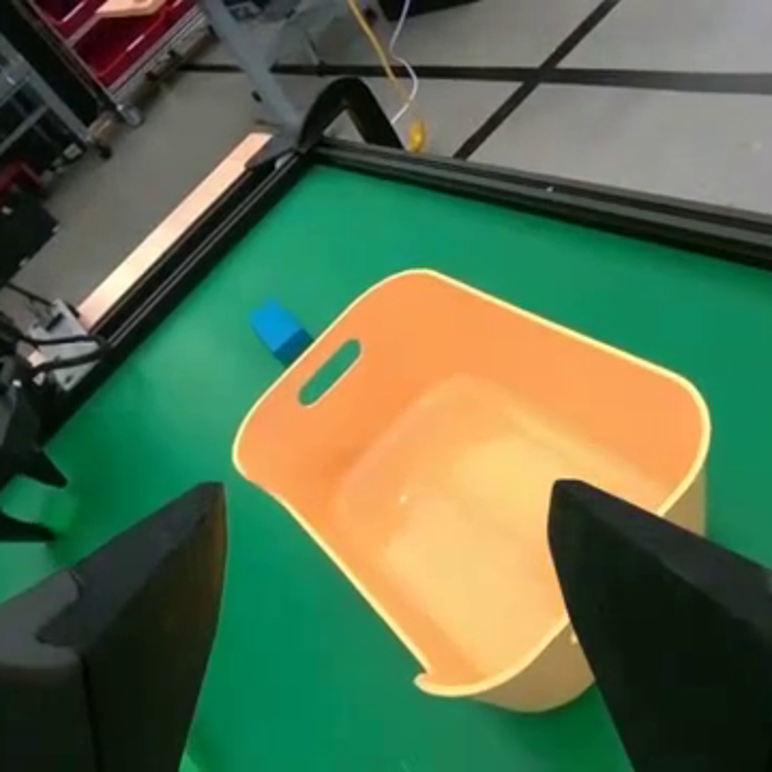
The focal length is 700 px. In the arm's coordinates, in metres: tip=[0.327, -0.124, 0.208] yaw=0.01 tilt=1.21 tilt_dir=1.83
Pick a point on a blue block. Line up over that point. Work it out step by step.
Blue block: at (284, 335)
Going straight down, the gripper lands: below the picture
Error right in the picture ≈ -0.164 m
Error up in the picture ≈ 0.322 m
Picture right, in the arm's axes = (cos(yaw), sin(yaw)) = (cos(0.01), sin(0.01)) = (1.000, 0.010)
Picture up, in the arm's axes = (-sin(yaw), cos(yaw)) = (-0.010, 1.000)
Move = error right · picture right + error up · picture up = -0.164 · (1.000, 0.010) + 0.322 · (-0.010, 1.000) = (-0.167, 0.320) m
Goal = tip + move = (0.327, -0.124) + (-0.167, 0.320) = (0.160, 0.196) m
Length of the move = √((-0.167)² + 0.320²) = 0.361 m
Lined up before the move (within 0.02 m)? 0.361 ≥ 0.02, so no
